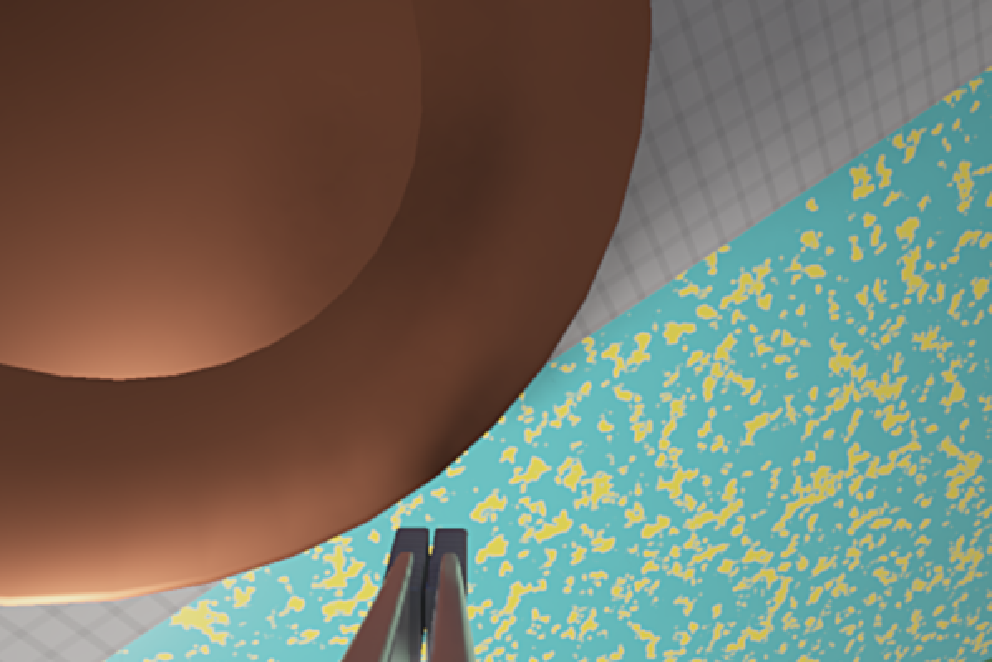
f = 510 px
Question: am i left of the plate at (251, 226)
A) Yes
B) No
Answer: B

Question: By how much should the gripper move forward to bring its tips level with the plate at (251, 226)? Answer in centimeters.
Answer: 1.3 cm

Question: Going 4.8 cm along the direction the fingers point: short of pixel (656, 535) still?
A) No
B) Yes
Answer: B

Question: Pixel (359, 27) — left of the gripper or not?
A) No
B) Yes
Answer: B

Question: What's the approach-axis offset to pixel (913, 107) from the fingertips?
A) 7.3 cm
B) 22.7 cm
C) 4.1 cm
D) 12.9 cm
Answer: A

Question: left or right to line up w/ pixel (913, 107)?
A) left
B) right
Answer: B

